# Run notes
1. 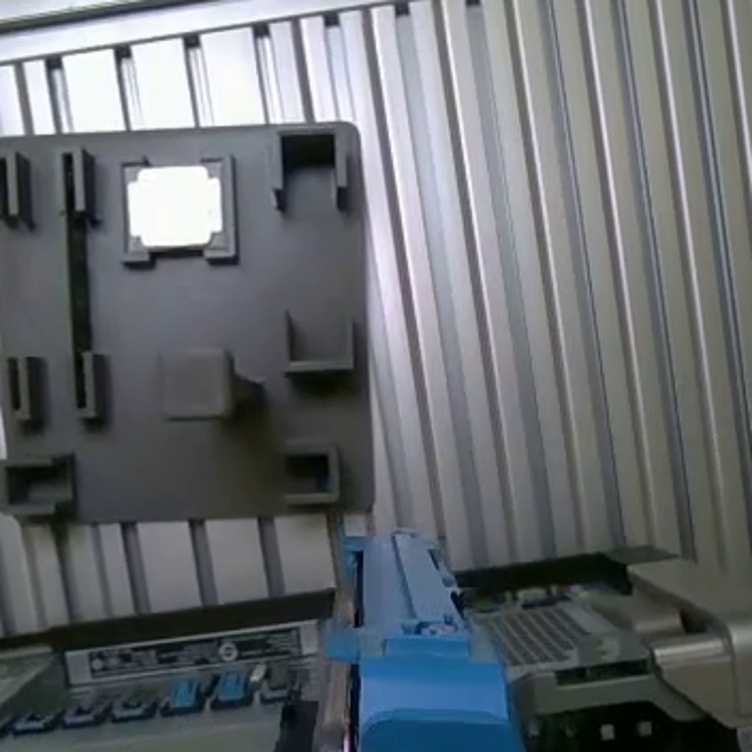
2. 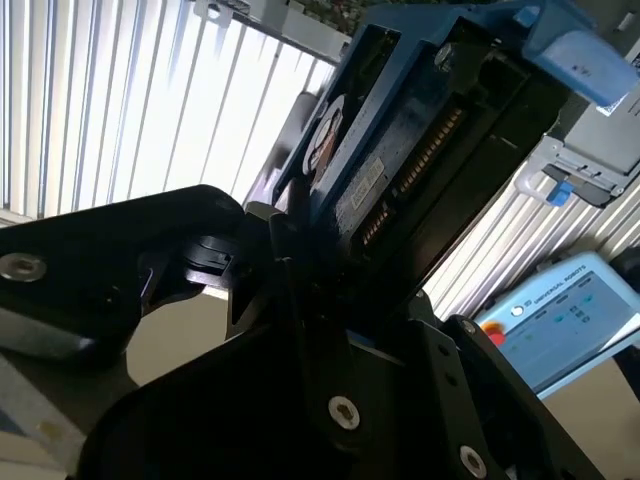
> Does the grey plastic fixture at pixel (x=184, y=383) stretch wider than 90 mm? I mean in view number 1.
Yes
